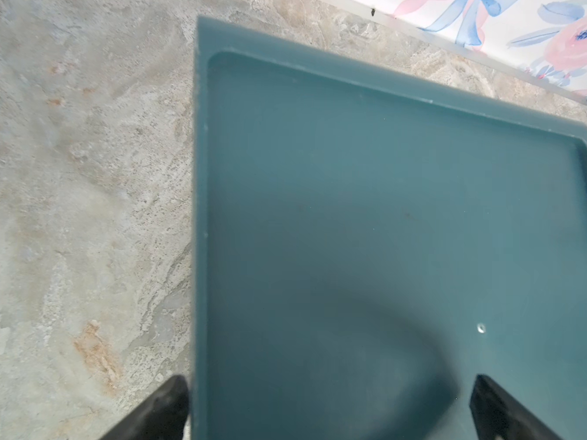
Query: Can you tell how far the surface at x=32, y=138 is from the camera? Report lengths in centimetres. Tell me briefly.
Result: In camera coordinates, the surface at x=32, y=138 has a depth of 26.3 centimetres.
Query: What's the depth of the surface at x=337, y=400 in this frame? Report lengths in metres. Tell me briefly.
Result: The surface at x=337, y=400 is at a depth of 0.086 metres.
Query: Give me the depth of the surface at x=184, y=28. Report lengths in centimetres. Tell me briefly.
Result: Looking through the camera, the surface at x=184, y=28 is about 31.8 centimetres away.
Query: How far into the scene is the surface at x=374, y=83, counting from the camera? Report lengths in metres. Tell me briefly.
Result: Relative to the camera, the surface at x=374, y=83 sits at a depth of 0.105 metres.
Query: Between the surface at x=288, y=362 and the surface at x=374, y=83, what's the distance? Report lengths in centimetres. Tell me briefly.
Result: The distance of the surface at x=288, y=362 from the surface at x=374, y=83 is about 9.3 centimetres.
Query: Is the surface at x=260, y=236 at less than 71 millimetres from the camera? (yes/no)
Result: No
